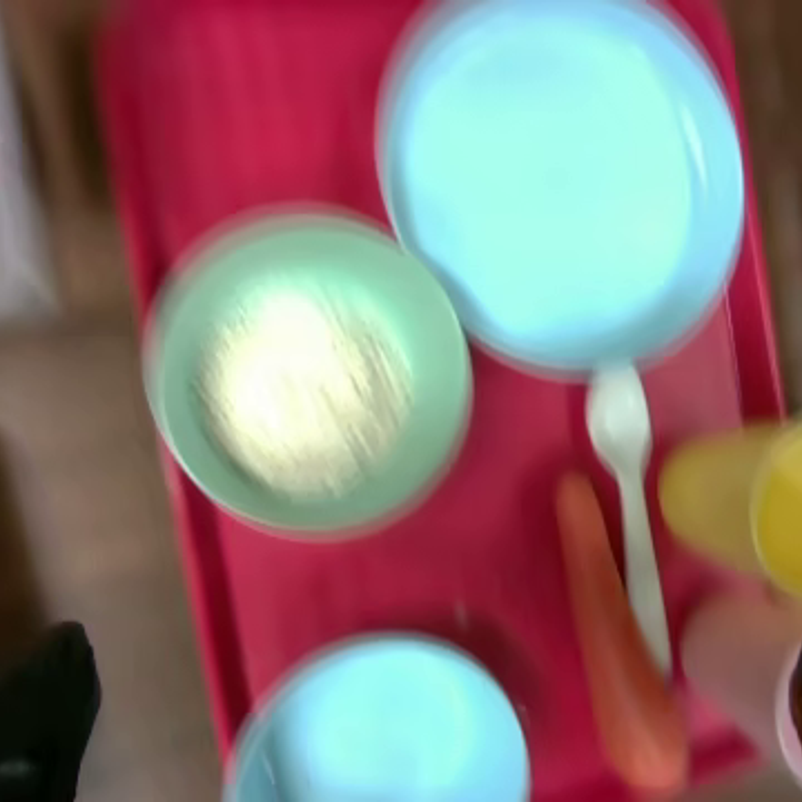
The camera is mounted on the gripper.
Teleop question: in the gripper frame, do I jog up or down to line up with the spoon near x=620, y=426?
down
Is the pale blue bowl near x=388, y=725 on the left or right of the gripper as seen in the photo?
left
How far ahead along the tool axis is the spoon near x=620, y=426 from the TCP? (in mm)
240 mm
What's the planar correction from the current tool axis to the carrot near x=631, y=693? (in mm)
right: 83 mm, down: 192 mm
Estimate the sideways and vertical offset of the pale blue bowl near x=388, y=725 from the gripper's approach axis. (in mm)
left: 27 mm, down: 200 mm
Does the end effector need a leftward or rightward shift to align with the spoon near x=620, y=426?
right
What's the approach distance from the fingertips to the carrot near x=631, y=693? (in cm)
16.7 cm
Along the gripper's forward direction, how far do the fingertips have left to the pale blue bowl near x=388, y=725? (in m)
0.157 m
